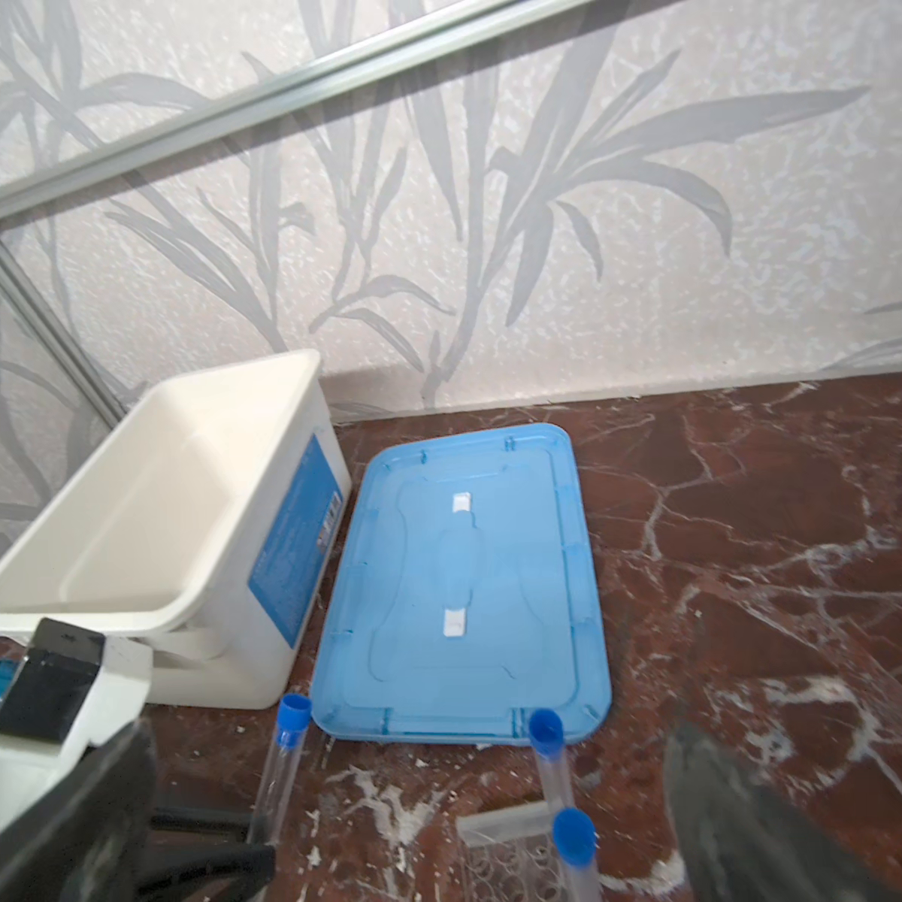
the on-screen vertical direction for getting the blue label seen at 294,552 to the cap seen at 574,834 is down
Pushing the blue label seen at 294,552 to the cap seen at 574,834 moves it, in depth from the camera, closer
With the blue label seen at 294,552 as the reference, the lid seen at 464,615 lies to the right in the picture.
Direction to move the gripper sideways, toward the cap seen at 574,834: right.
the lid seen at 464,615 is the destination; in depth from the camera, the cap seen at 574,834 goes farther
